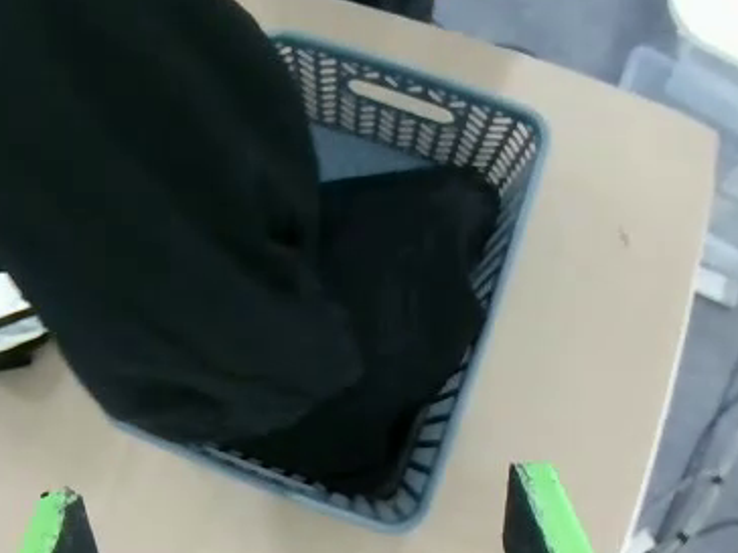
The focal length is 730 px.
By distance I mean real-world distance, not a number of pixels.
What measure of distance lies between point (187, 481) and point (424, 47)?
42.9 centimetres

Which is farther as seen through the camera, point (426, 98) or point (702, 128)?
point (702, 128)

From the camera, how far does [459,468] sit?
0.564 metres

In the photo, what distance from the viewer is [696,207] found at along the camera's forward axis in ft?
2.038

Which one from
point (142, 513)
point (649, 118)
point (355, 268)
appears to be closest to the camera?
point (355, 268)

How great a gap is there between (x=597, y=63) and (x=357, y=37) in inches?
46.57

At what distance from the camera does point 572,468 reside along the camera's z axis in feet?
1.853

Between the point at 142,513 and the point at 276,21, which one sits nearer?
the point at 142,513

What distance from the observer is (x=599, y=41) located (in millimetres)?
1671

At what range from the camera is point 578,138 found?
63.3 centimetres

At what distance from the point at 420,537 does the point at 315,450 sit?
0.144m

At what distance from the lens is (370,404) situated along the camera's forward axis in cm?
44.7

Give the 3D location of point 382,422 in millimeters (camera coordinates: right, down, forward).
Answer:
(9, 91, 457)

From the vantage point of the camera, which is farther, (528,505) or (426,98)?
(426,98)

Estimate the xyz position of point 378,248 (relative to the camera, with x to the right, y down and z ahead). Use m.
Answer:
(0.006, -0.020, 0.508)

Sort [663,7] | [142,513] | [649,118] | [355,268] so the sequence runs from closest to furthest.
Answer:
[355,268] → [142,513] → [649,118] → [663,7]

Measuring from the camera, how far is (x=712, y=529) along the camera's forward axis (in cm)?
141.3

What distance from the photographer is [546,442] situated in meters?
0.570

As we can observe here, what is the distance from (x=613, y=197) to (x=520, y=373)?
7.00 inches

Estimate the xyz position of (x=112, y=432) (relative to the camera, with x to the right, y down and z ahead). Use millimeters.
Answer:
(-207, 125, 562)

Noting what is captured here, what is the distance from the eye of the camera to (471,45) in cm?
65.4

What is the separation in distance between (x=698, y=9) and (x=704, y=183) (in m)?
0.212

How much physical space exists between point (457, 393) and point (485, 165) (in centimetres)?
21.4
